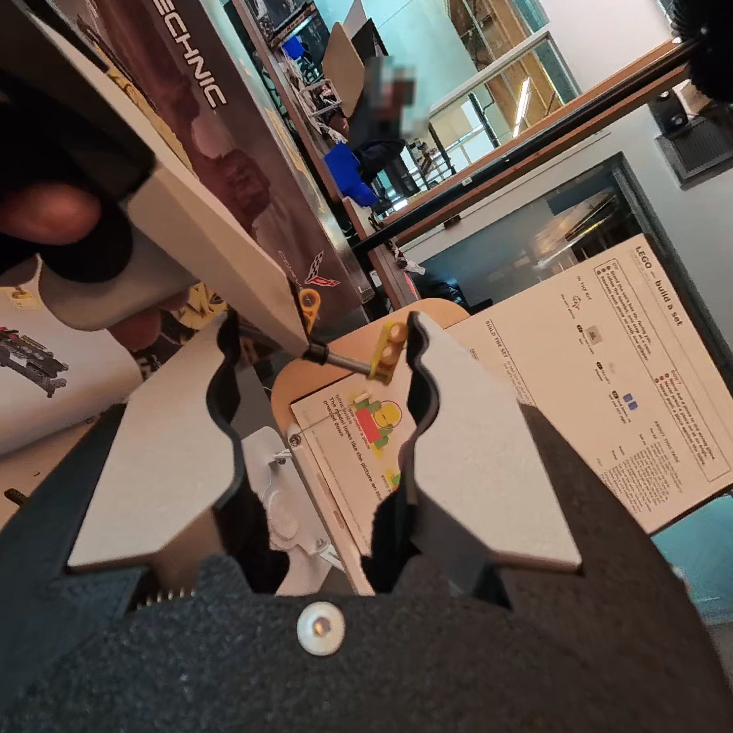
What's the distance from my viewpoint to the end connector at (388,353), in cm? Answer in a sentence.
From where the picture was taken, the end connector at (388,353) is about 13.8 cm away.

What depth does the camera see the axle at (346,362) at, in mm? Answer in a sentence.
The estimated depth of the axle at (346,362) from the camera is 136 mm.

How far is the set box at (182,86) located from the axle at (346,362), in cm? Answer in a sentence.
The estimated distance from the axle at (346,362) to the set box at (182,86) is 33.7 cm.

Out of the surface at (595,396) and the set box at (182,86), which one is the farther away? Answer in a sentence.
Given the surface at (595,396) and the set box at (182,86), the farther one from the lens is the surface at (595,396).

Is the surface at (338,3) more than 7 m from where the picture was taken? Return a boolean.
false

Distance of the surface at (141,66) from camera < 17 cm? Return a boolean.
false

